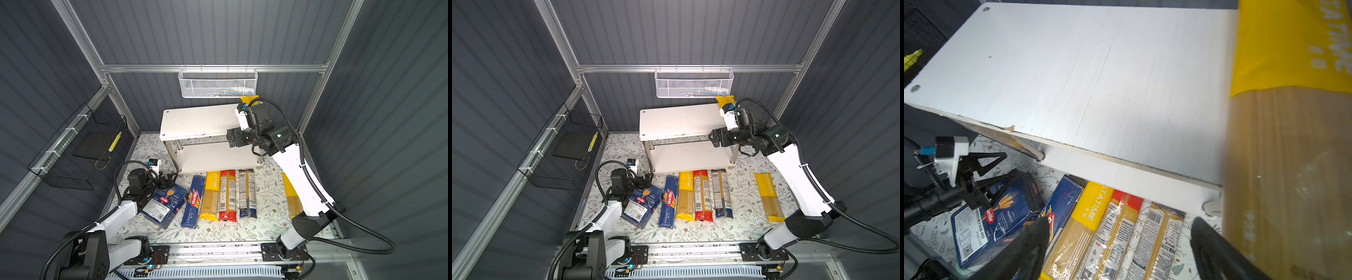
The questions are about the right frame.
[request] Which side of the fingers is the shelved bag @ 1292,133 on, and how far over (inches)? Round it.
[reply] Close to 4 inches right.
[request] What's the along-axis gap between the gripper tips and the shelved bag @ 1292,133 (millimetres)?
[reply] About 24 millimetres along the axis.
